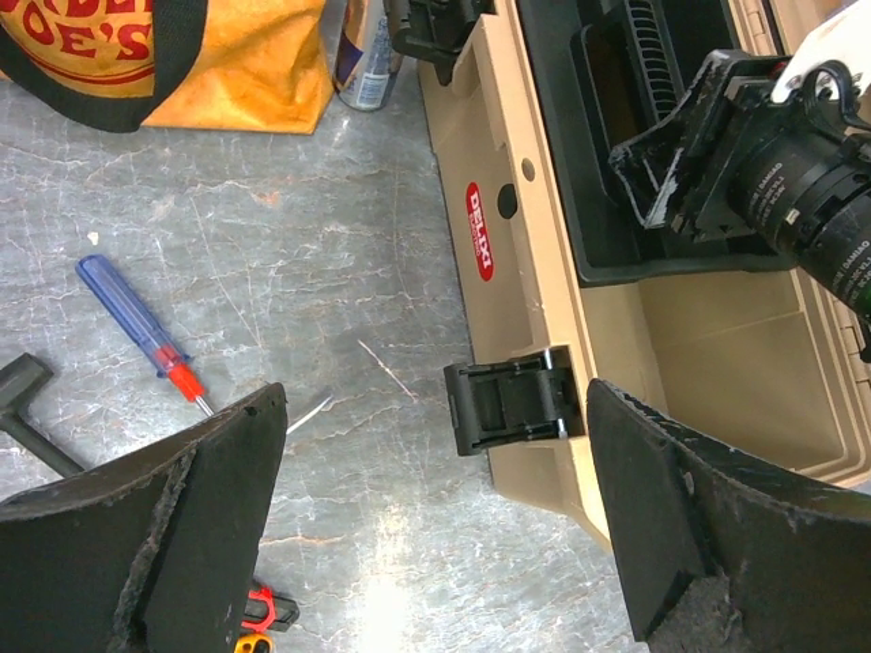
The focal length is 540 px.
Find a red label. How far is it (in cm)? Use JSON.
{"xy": [472, 193], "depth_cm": 41.3}
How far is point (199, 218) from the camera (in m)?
0.402
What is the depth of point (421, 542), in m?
0.412
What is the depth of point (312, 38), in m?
0.403
